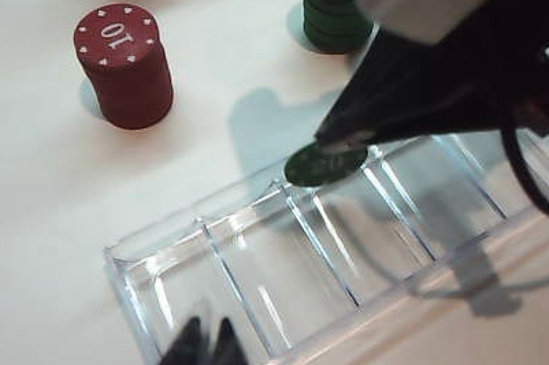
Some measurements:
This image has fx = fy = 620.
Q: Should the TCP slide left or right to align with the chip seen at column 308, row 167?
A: right
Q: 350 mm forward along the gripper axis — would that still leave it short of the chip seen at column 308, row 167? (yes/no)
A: no
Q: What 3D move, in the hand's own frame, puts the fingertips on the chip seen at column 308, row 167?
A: 26 mm right, then 87 mm down, then 167 mm forward
